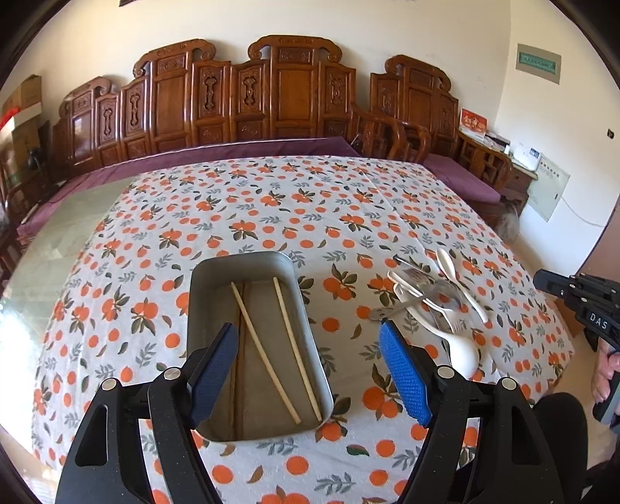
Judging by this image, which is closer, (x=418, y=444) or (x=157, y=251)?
(x=418, y=444)

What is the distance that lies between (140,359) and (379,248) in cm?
40.3

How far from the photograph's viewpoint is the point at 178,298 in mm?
296

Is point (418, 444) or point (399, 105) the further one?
point (399, 105)

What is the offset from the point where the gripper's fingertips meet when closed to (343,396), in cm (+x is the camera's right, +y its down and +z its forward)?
(3.6, 10.7, 9.5)

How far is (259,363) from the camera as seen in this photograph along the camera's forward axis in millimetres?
245

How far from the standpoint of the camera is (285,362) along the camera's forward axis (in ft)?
0.817

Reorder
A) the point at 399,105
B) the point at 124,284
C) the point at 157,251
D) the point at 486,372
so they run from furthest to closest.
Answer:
1. the point at 399,105
2. the point at 157,251
3. the point at 124,284
4. the point at 486,372

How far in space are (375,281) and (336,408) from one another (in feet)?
0.634

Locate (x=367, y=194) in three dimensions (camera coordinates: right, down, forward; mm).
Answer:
(138, -166, 542)

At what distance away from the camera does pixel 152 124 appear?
979mm

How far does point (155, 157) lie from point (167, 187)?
0.757 meters

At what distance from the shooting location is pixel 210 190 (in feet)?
1.676

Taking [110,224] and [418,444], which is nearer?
[418,444]

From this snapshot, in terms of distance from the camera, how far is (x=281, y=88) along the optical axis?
1.048m

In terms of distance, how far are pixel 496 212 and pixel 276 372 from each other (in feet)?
4.786

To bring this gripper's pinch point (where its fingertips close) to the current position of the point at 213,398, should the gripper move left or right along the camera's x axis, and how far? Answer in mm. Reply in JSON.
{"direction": "left", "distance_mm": 39}

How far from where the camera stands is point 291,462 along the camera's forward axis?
170 mm

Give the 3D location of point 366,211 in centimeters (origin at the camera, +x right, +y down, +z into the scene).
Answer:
(12.0, -11.0, 48.6)

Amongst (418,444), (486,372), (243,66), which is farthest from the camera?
(243,66)

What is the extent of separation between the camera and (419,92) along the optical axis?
44.57 inches

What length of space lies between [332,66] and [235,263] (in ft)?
4.417

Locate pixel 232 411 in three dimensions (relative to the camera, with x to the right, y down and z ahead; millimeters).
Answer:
(-80, 152, 203)

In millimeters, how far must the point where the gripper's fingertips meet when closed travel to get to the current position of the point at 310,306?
179

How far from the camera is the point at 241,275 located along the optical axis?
0.309 metres

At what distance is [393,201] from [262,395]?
0.492 meters

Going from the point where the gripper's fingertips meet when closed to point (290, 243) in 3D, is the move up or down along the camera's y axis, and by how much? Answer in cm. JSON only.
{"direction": "up", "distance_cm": 6.8}
